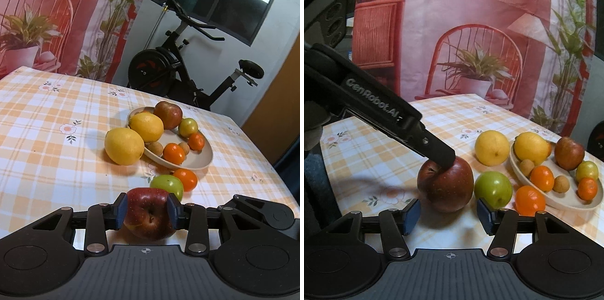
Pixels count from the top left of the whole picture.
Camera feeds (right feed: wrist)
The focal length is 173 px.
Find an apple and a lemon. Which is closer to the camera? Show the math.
Apple: at (447, 187), depth ≈ 15.0 cm
Lemon: at (491, 148), depth ≈ 24.4 cm
Depths: 15.0 < 24.4
Closer to the camera: apple
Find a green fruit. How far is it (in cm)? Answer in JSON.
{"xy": [494, 187], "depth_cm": 15.9}
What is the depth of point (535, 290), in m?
0.035
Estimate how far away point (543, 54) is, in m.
0.612
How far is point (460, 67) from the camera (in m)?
0.633
